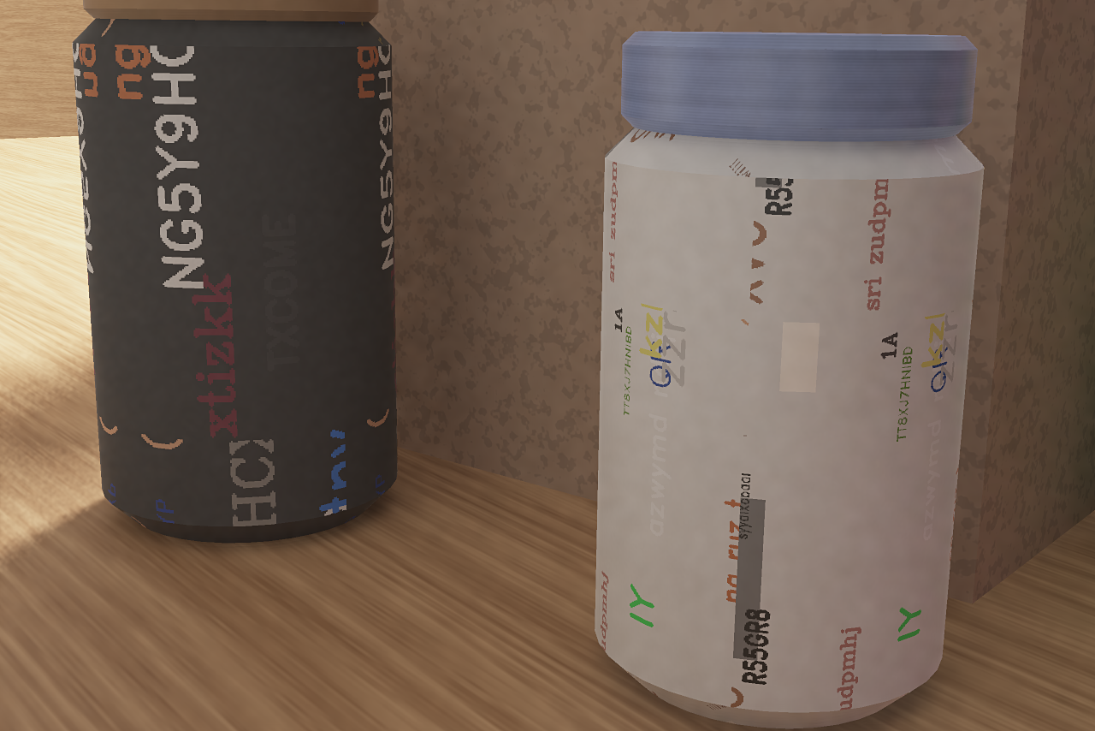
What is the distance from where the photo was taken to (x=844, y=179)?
0.200m

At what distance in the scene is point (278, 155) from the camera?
0.282 metres

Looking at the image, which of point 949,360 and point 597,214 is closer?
point 949,360

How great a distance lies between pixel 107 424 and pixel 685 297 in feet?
0.498

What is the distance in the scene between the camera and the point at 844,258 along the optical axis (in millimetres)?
203

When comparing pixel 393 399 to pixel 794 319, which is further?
pixel 393 399

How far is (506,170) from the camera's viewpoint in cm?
33.4

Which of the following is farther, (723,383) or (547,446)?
(547,446)

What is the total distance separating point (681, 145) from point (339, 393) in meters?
0.118

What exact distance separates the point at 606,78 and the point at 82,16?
10.433 feet

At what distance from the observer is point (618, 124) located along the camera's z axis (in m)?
0.311

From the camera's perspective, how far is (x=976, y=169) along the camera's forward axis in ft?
0.705

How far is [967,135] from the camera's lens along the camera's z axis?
261mm

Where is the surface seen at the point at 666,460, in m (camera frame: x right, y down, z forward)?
(0.019, 0.015, 0.219)

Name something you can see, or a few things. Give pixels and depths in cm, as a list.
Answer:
- jar [784, 368]: 20.7 cm

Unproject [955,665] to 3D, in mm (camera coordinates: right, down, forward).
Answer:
(73, 54, 251)

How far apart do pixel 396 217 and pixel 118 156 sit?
3.53 inches

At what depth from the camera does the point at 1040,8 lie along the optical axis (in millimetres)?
256
